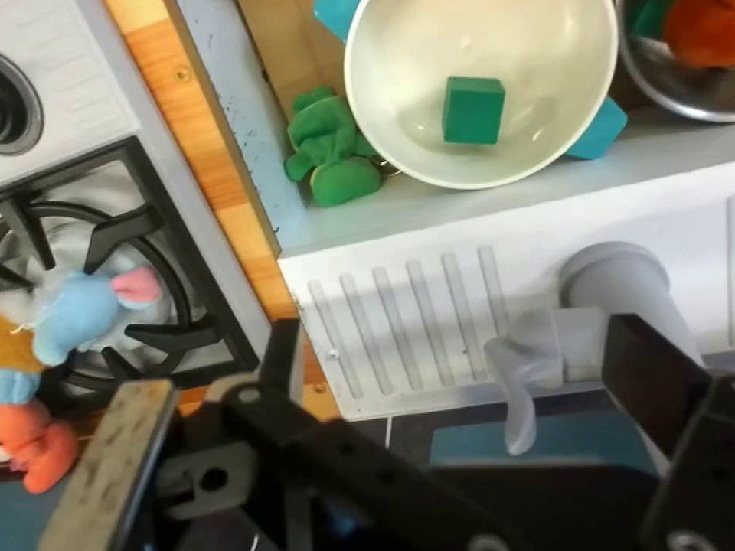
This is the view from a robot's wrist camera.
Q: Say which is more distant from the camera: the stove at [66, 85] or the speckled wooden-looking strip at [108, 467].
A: the stove
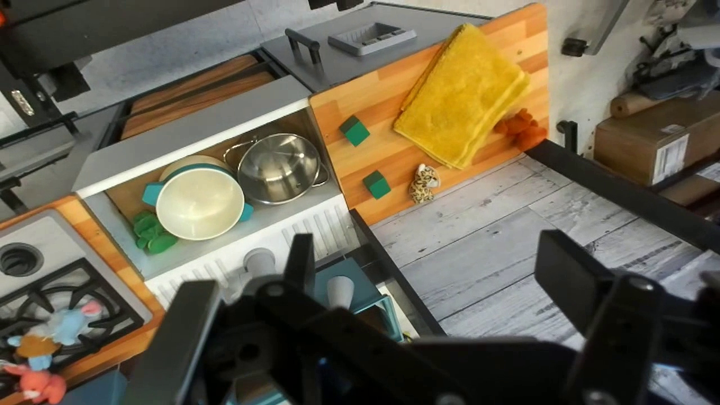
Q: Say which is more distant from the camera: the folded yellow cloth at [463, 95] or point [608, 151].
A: point [608, 151]
